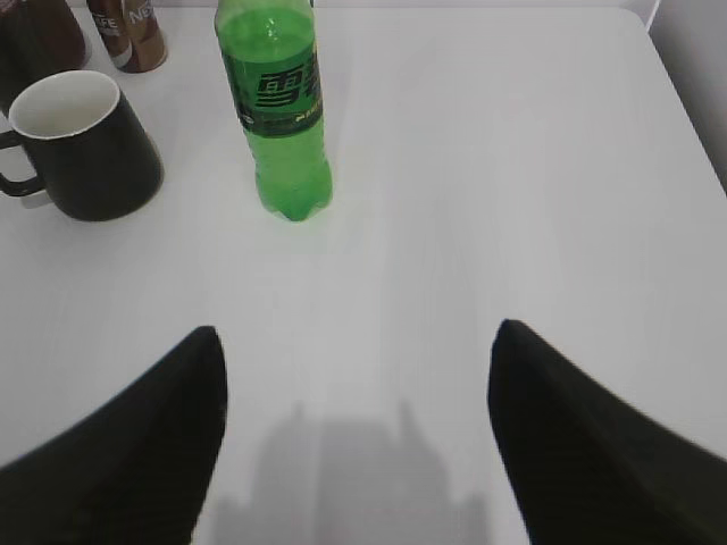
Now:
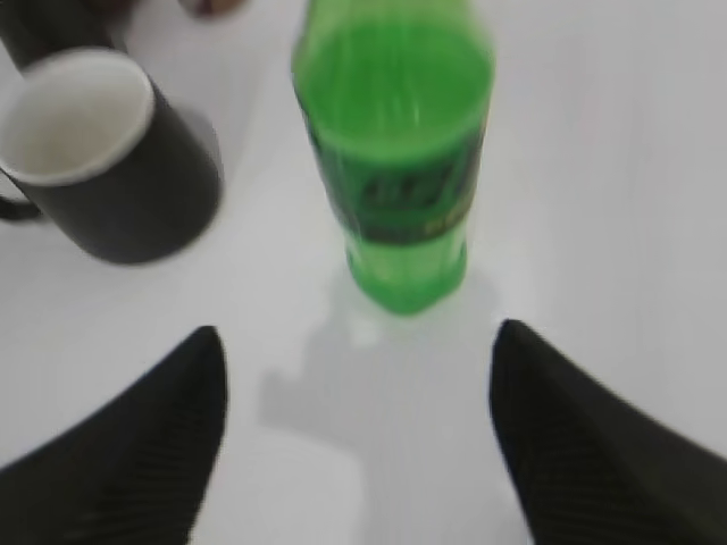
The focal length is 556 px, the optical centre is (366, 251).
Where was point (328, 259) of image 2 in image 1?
[243, 197]
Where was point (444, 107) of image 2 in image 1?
[291, 34]
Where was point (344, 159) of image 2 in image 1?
[246, 65]
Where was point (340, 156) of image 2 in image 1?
[244, 63]
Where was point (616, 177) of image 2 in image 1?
[417, 133]
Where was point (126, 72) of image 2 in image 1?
[103, 79]
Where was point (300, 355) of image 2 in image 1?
[231, 250]
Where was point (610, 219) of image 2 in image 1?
[416, 153]
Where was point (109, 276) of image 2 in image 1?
[85, 229]
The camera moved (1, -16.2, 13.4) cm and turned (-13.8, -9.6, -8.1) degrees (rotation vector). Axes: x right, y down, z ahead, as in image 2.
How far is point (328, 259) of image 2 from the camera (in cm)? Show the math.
In image 1: (243, 197)
Lens distortion: small
Corrected for the turn = (243, 197) rotated by (13.8, 9.6, 8.1) degrees = (353, 48)
Parallax in y = 48 - 259 = -211 px
Pixels from centre = 48 - 251 = -203 px
Depth = (focal length × move down - pixels from centre × move ahead) / parallax = (556 × (-16.2) - (-203) × 13.4) / (-211) = (-9007.2 - (-2720.2)) / (-211) = -6287 / (-211) = 29.8 cm
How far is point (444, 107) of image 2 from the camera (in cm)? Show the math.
In image 1: (291, 34)
Lens distortion: small
Corrected for the turn = (291, 34) rotated by (13.8, 9.6, 8.1) degrees = (427, -142)
Parallax in y = -142 - 107 = -249 px
Pixels from centre = -142 - 251 = -393 px
Depth = (focal length × move down - pixels from centre × move ahead) / parallax = (556 × (-16.2) - (-393) × 13.4) / (-249) = (-9007.2 - (-5266.2)) / (-249) = -3741 / (-249) = 15.0 cm
